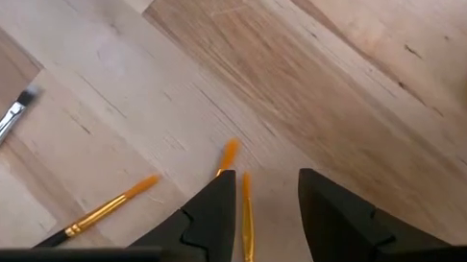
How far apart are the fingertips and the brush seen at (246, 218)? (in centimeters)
2.3 cm
